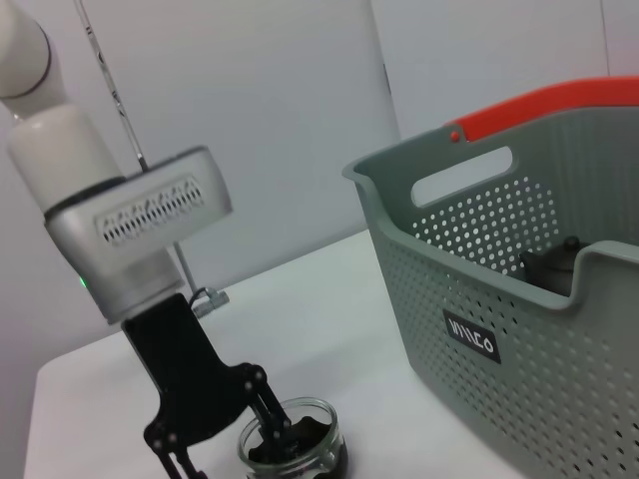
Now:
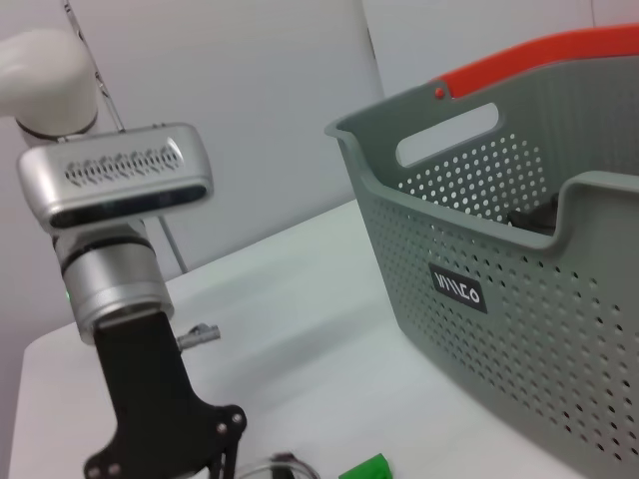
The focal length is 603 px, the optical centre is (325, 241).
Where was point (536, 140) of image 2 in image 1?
[549, 183]
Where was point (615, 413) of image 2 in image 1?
[626, 471]
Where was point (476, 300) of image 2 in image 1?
[490, 350]
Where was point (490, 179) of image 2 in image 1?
[503, 220]
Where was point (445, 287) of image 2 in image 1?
[459, 334]
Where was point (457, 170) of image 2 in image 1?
[471, 211]
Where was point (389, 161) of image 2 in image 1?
[405, 202]
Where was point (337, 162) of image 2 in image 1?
[351, 192]
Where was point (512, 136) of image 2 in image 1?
[526, 179]
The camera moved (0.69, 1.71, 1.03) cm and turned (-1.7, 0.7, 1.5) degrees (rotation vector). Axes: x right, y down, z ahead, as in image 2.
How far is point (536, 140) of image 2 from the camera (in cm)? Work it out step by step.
In image 1: (549, 183)
Lens distortion: small
Corrected for the turn = (549, 183) rotated by (1.7, -0.7, -1.5) degrees = (540, 159)
Disparity in y = 159 - 140 = 19 px
Pixels from centre = 159 - 241 = -82 px
Depth = (focal length * move down - pixels from centre * move ahead) / disparity = (603 * 1.71 - (-82) * 1.03) / 19 = (1031.13 - (-84.46)) / 19 = 1115.59 / 19 = 58.7 cm
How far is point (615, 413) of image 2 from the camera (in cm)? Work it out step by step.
In image 1: (626, 471)
Lens distortion: small
Corrected for the turn = (626, 471) rotated by (1.7, -0.7, -1.5) degrees = (619, 442)
Disparity in y = 442 - 413 = 29 px
Pixels from centre = 442 - 241 = 201 px
Depth = (focal length * move down - pixels from centre * move ahead) / disparity = (603 * 1.71 - 201 * 1.03) / 29 = (1031.13 - 207.03) / 29 = 824.1 / 29 = 28.4 cm
